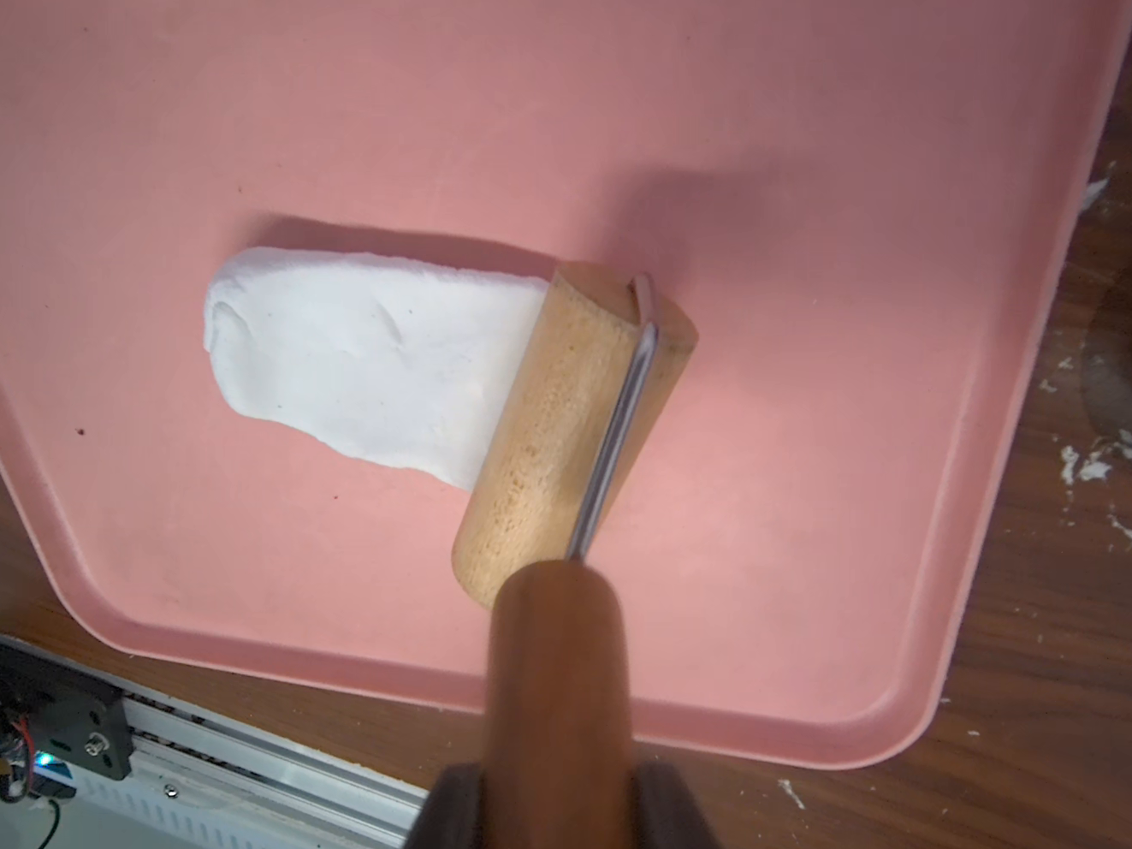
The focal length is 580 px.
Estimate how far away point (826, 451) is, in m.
0.164
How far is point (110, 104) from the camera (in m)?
0.163
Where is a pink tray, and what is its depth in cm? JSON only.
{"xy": [802, 133], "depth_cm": 13.3}
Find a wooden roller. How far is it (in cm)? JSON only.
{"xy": [585, 335], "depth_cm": 12.2}
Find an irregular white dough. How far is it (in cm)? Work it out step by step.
Location: (368, 350)
Opposite edges: (331, 448), (386, 257)
Span in the image = √((386 - 331)² + (448 - 257)²) = 199 px
Physical span ≈ 6.1 cm
Distance from the camera = focal length · physical span / span in the image = 580 · 6.1 / 199 = 17.8 cm
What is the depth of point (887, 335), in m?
0.148
